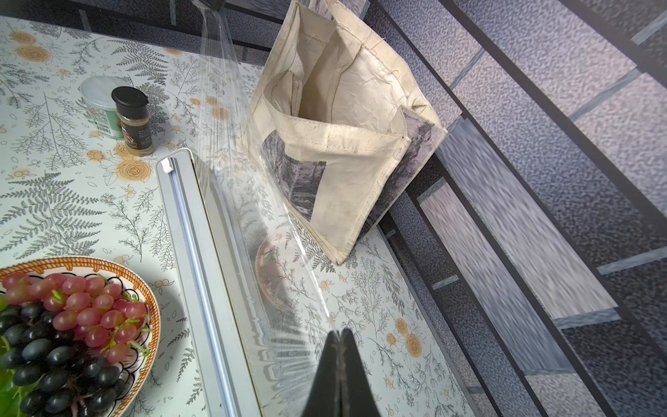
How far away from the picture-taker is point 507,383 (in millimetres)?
446

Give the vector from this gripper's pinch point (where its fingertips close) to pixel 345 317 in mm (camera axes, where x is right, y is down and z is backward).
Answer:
(17, 140, -351)

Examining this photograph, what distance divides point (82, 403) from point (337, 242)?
1.224 feet

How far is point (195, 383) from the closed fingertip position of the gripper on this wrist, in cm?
32.4

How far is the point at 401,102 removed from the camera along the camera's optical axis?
413 millimetres

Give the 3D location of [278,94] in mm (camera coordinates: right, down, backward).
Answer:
(-76, -141, -304)

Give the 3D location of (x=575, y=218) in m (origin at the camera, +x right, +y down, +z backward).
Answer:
(0.353, 0.011, -0.344)

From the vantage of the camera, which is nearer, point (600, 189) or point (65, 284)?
point (65, 284)

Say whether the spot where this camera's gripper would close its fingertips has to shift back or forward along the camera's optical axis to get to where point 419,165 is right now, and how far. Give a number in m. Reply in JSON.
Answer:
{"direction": "forward", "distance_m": 0.272}

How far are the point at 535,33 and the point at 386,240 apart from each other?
0.440 m

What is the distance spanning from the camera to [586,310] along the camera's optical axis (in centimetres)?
34.9

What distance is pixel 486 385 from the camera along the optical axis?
0.477m

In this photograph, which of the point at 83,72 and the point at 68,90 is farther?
the point at 83,72

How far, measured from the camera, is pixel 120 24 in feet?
1.846

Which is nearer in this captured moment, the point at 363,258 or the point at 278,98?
the point at 278,98

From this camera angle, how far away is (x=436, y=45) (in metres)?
0.453

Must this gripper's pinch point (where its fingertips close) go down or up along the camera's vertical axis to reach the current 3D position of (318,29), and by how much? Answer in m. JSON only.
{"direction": "up", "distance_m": 0.302}

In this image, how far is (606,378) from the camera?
1.126ft

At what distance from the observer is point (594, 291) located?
34.0 cm

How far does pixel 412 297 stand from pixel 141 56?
2.645 feet

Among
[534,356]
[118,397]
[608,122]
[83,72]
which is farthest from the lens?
[83,72]

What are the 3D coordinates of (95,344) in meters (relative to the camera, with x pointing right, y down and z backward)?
(-0.265, 0.137, -0.255)

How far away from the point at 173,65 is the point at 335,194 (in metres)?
0.535

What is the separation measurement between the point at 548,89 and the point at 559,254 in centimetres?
23.5

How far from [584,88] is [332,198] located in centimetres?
37.6

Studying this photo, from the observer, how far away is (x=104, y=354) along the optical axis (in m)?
0.259

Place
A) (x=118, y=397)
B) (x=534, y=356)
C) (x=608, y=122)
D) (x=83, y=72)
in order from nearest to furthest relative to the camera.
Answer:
(x=118, y=397) < (x=608, y=122) < (x=534, y=356) < (x=83, y=72)
